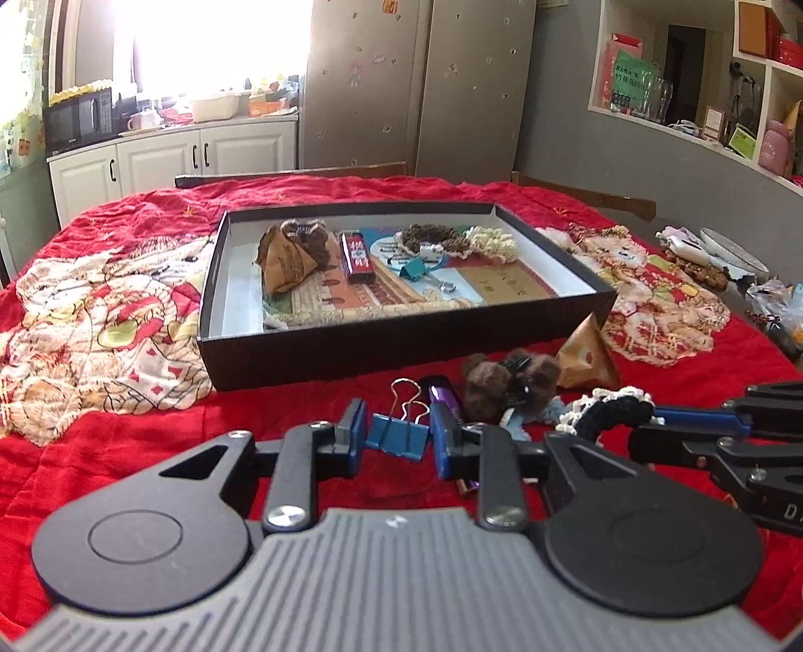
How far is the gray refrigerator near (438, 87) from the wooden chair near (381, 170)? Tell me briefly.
33.6 inches or so.

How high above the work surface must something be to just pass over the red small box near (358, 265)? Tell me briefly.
It reaches 0.6 inches.

